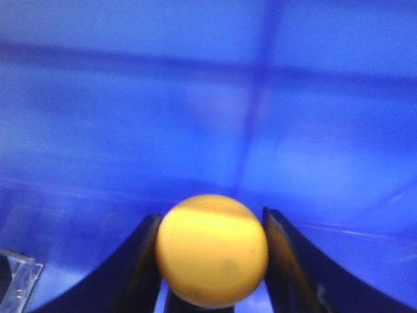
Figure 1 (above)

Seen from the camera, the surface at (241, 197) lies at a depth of 0.17 m.
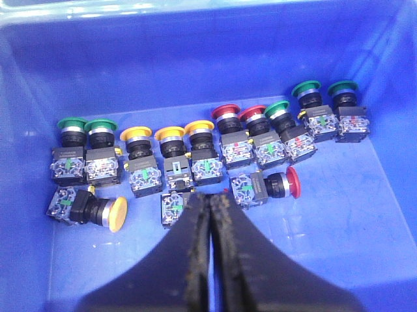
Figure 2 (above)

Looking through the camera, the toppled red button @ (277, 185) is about 0.36 m away.
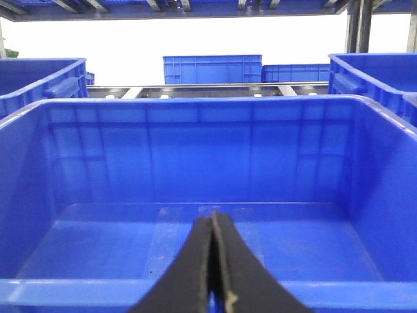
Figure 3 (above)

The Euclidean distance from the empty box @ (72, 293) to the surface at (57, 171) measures 0.34 m.
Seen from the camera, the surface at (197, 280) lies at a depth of 0.08 m.
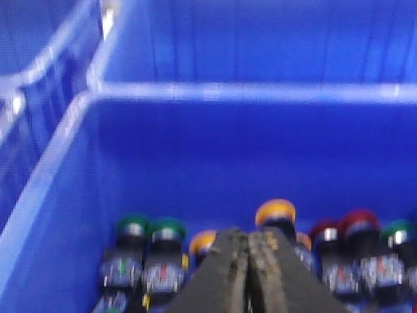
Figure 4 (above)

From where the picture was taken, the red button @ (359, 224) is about 0.45 m away.
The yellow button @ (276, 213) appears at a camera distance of 0.45 m.
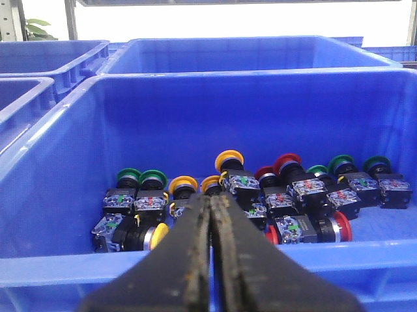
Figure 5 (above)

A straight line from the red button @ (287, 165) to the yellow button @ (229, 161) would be 0.07 m long.
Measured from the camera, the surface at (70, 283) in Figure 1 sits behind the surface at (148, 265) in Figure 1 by 0.09 m.
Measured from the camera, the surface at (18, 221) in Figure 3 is 0.39 m away.
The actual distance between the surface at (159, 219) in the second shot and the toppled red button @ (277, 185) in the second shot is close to 0.14 m.
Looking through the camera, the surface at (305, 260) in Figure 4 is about 0.42 m away.
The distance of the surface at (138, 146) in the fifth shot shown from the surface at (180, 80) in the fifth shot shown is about 0.11 m.
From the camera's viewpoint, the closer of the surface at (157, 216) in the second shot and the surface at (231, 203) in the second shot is the surface at (231, 203) in the second shot.
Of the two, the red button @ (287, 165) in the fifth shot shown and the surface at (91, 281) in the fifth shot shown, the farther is the red button @ (287, 165) in the fifth shot shown.
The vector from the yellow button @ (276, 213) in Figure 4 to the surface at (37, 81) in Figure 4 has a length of 0.25 m.
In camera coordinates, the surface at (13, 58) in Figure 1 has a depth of 0.09 m.
